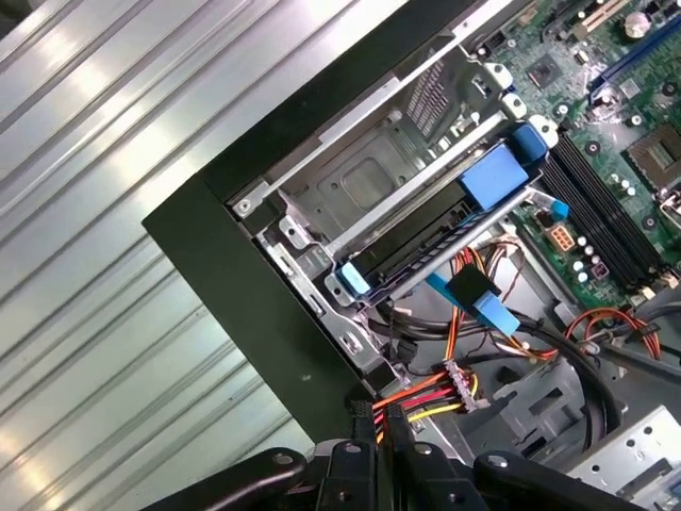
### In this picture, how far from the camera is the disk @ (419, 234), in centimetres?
Looks like 20.6 cm.

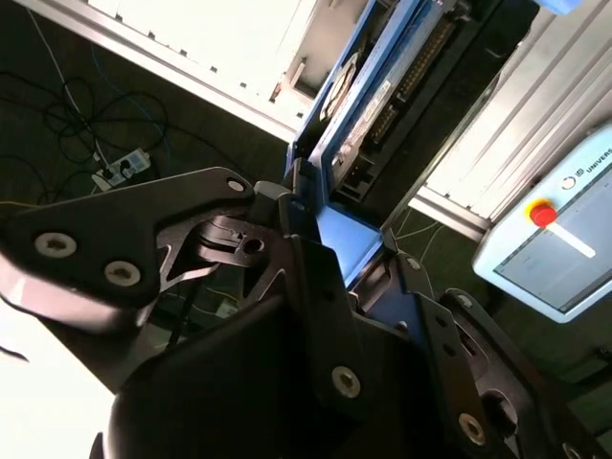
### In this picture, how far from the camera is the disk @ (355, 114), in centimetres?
Looks like 14.6 cm.

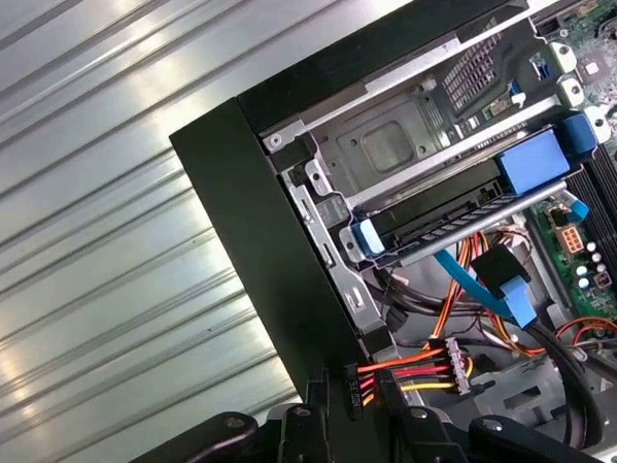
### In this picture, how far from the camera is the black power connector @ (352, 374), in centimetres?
Looks like 17.8 cm.

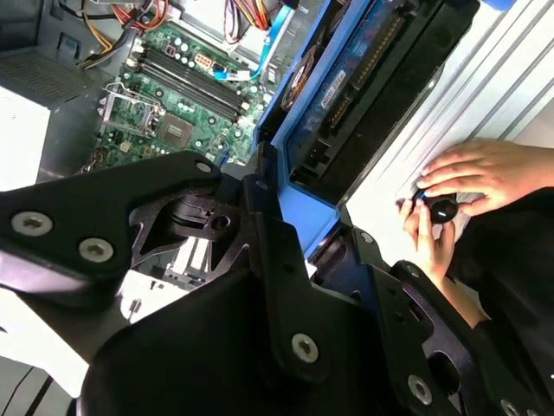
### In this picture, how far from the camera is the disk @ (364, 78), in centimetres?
Looks like 12.0 cm.

